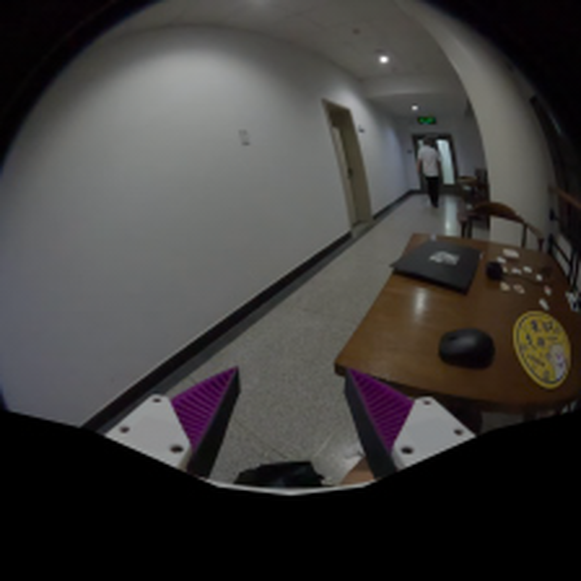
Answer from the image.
Query: Quick one: depth of the spot at pixel (175, 182) (metres)?
Result: 1.28
Query: What's the spatial distance between the spot at pixel (175, 182) and the spot at pixel (372, 289) (metres)?
Result: 1.80
Query: Work out how far the spot at pixel (216, 247) is from the camera's viewpoint. Report lengths in metres.
Result: 1.65
